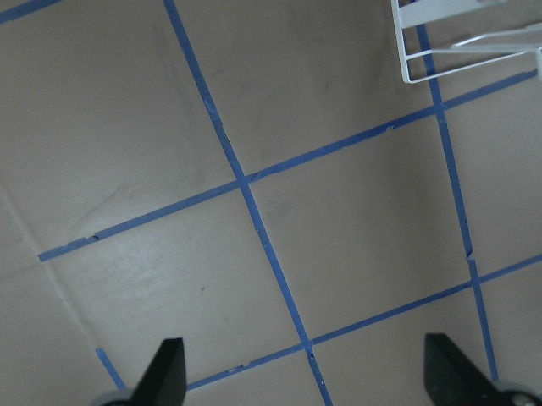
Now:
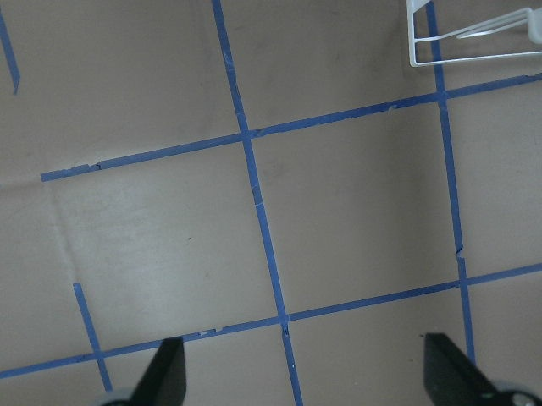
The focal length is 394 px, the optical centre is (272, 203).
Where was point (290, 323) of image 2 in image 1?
[313, 347]
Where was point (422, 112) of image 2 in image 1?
[420, 128]
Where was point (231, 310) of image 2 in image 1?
[255, 346]
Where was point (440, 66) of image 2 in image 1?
[435, 79]
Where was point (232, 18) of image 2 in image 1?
[207, 62]
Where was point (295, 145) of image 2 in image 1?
[295, 182]
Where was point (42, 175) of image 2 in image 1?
[40, 255]
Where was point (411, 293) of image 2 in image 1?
[426, 300]
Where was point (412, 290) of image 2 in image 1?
[427, 297]
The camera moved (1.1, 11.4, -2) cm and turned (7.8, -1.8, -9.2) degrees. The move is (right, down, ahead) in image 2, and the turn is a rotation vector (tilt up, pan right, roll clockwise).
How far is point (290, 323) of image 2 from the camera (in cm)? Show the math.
Same point in image 1: (313, 347)
Lens distortion: small
Without the rotation = (313, 347) rotated by (-7.8, 1.8, 9.2) degrees = (299, 418)
Parallax in y = 418 - 323 = 95 px
Pixels from centre = 418 - 203 = 215 px
Depth = (focal length * move down - pixels from centre * move ahead) / parallax = (394 * 11.4 - 215 * (-2)) / 95 = (4491.6 - (-430)) / 95 = 4921.6 / 95 = 51.8 cm
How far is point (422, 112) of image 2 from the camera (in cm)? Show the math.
Same point in image 1: (420, 128)
Lens distortion: small
Without the rotation = (420, 128) rotated by (-7.8, 1.8, 9.2) degrees = (438, 207)
Parallax in y = 207 - 112 = 95 px
Pixels from centre = 207 - 203 = 4 px
Depth = (focal length * move down - pixels from centre * move ahead) / parallax = (394 * 11.4 - 4 * (-2)) / 95 = (4491.6 - (-8)) / 95 = 4499.6 / 95 = 47.4 cm
